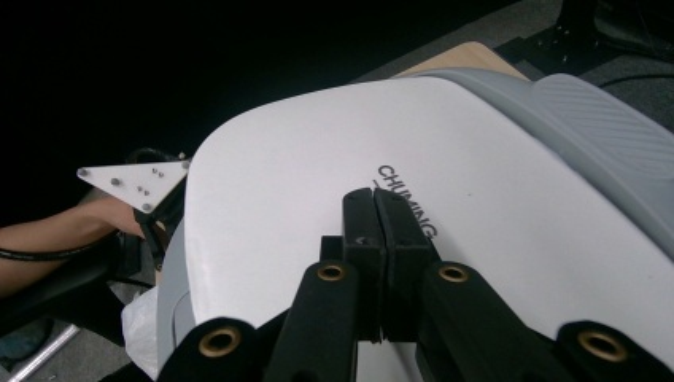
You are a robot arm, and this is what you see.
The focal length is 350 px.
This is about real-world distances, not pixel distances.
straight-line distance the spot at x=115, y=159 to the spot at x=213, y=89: 0.47 meters.
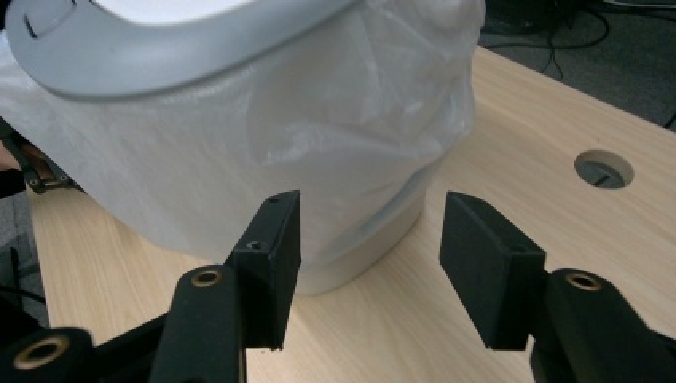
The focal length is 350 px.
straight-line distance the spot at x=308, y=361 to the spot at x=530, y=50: 1.61 meters.
